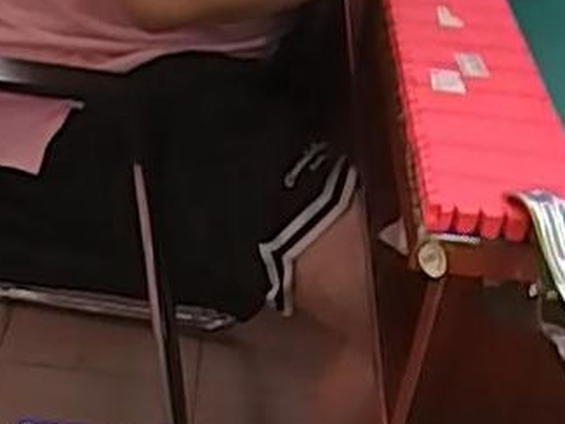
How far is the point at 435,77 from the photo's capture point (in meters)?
0.613

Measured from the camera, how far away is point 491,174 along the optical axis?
1.759ft

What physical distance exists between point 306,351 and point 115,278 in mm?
588

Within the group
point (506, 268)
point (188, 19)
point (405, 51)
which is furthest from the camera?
point (188, 19)

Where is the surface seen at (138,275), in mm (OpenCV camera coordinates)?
(-147, 64, 1076)

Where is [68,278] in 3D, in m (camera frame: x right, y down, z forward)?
(-0.226, 0.070, 1.108)

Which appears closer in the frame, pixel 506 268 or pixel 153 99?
pixel 506 268

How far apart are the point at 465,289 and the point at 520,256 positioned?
34 millimetres

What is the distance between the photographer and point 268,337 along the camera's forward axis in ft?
5.340

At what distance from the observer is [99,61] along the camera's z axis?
3.332ft

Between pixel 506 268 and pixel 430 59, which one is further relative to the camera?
pixel 430 59

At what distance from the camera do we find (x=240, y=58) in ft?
3.383

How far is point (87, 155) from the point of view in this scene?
3.244ft

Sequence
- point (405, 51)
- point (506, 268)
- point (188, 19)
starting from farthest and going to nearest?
point (188, 19), point (405, 51), point (506, 268)

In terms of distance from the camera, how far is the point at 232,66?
100.4cm

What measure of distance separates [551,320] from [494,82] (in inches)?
7.56

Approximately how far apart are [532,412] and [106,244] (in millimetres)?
570

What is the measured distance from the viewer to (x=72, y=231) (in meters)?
1.064

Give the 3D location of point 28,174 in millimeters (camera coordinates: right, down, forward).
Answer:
(-253, -38, 1047)

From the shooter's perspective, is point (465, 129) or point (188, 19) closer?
point (465, 129)

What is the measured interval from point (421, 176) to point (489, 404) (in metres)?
0.134

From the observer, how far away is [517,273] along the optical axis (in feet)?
1.739

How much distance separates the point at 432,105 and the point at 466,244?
10.8 centimetres
